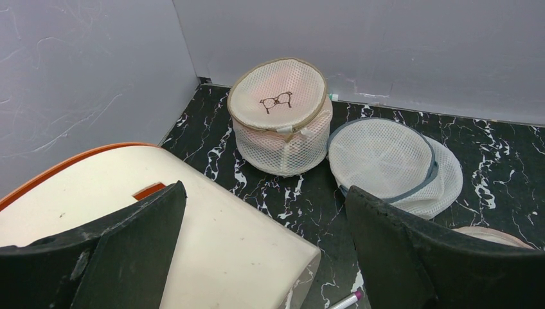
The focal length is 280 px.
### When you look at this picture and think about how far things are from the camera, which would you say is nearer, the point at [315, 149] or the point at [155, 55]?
the point at [315, 149]

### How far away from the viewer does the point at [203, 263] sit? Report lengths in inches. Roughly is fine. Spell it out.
six inches

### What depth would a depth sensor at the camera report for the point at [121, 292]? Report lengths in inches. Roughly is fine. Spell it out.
three inches

